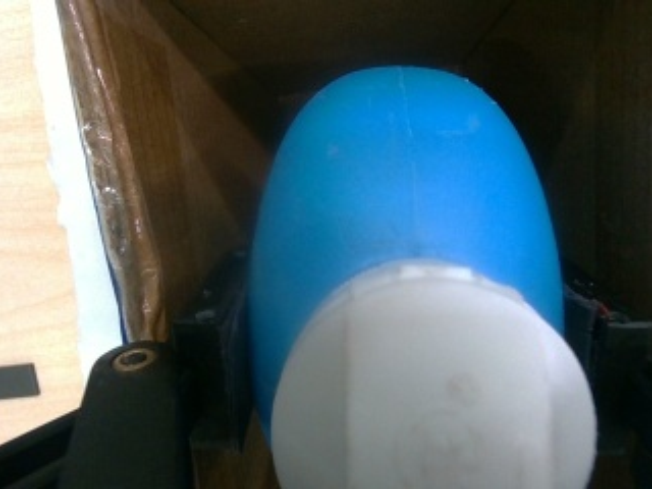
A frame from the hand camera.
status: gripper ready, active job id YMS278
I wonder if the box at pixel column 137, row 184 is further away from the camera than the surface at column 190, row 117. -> Nope.
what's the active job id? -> the active job id is YMS278.
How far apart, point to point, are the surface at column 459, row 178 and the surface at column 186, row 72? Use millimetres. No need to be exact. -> 64 millimeters.
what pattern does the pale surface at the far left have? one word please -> woodgrain
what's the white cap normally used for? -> it's used to close the bottle and keep what's inside from spilling.
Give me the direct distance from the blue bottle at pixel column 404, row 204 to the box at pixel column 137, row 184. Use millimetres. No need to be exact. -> 41 millimeters.
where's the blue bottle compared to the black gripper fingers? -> between the gripper fingers
